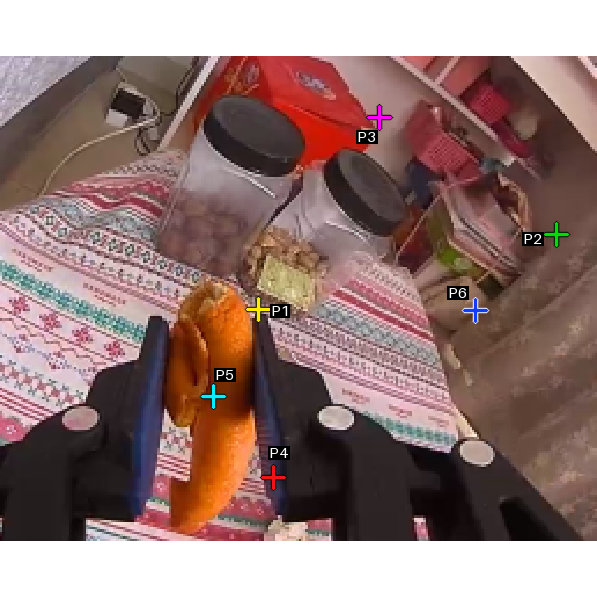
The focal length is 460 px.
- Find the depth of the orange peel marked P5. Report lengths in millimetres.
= 105
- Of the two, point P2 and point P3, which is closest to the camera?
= point P2
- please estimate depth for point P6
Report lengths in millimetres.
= 1150
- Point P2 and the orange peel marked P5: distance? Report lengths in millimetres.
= 1219
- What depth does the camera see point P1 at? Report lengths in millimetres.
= 477
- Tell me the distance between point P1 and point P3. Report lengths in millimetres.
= 993
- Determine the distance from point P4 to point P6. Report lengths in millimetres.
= 1170
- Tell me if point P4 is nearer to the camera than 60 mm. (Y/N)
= N
